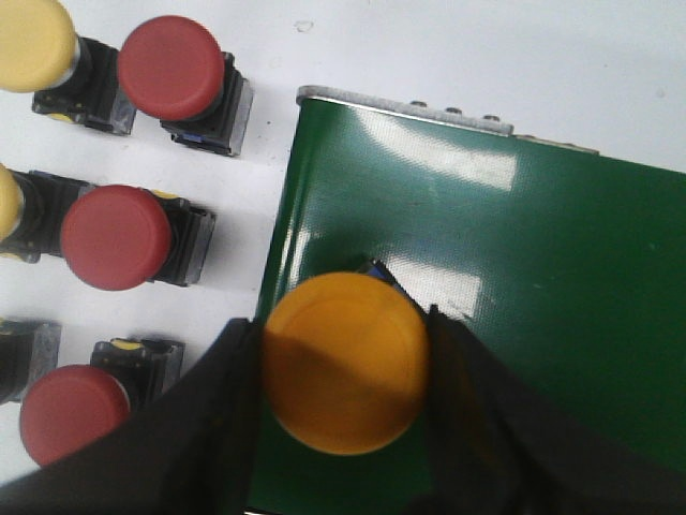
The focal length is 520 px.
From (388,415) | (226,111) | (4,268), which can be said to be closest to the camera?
(388,415)

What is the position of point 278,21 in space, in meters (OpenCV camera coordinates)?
(-0.033, -0.107, 0.268)

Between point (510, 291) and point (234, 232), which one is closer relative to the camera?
point (510, 291)

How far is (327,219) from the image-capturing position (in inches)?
7.57

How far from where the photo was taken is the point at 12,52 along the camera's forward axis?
0.628 ft

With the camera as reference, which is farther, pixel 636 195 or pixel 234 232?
pixel 234 232

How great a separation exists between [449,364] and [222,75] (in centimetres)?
13.8

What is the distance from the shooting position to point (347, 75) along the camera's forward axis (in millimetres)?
266

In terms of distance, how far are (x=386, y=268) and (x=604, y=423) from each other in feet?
0.309

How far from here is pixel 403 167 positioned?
19.3cm

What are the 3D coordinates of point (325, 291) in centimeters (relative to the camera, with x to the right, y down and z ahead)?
(-0.4, 1.3, 11.8)

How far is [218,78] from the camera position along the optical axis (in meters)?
0.193

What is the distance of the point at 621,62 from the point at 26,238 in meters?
0.289

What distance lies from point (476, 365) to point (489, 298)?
9.8 centimetres

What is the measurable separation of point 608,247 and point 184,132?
17.6 cm

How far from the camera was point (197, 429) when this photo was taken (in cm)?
7.2

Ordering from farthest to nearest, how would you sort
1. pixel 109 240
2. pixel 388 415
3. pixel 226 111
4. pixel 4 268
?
pixel 4 268
pixel 226 111
pixel 109 240
pixel 388 415

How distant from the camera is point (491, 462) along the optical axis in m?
0.080

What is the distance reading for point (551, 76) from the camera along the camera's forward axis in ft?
0.871

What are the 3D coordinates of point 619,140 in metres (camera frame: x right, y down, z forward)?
(0.136, -0.047, 0.263)

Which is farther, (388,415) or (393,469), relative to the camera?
(393,469)

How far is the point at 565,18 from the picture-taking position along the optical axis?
267mm
